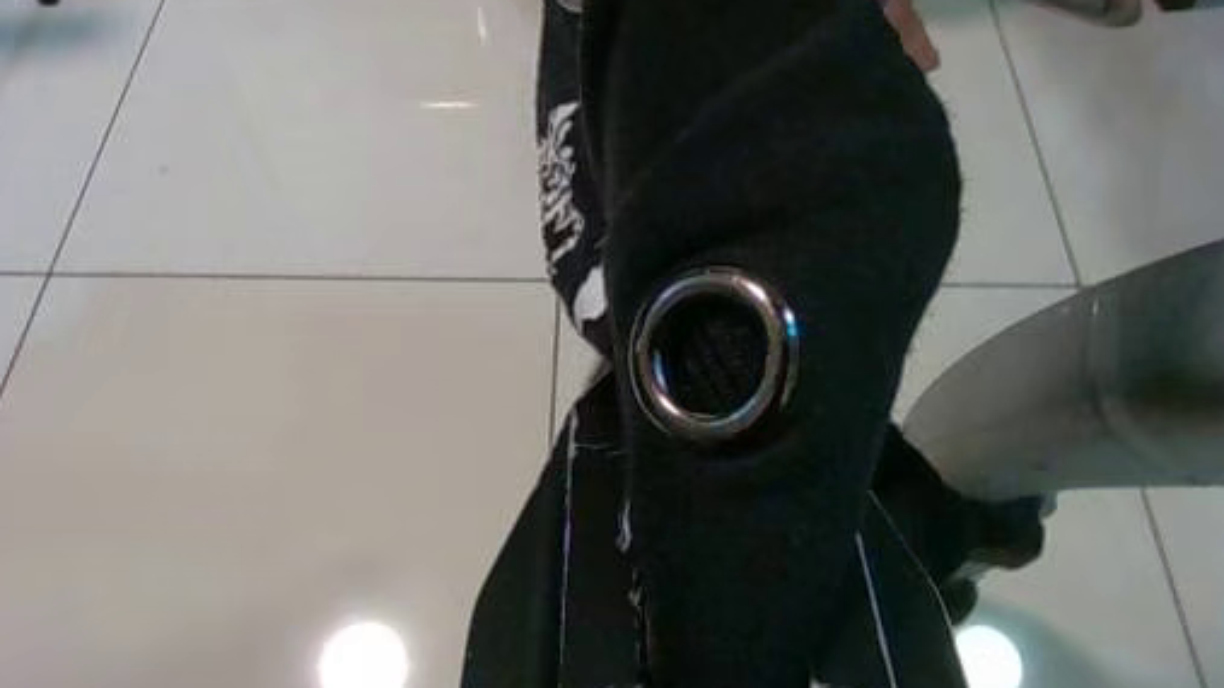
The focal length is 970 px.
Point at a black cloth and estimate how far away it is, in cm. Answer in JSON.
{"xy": [742, 119], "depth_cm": 7.1}
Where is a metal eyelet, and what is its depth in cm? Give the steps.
Position in the image: (715, 281)
Opposite edges: (641, 401), (786, 305)
Apparent span = √((786 − 641)² + (401 − 305)²) = 174 px
Real span ≈ 1.2 cm
Depth = focal length × real span / apparent span = 970 × 1.2 / 174 = 6.7 cm
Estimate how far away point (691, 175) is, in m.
0.072
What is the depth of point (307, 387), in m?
0.904
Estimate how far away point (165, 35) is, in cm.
115.1
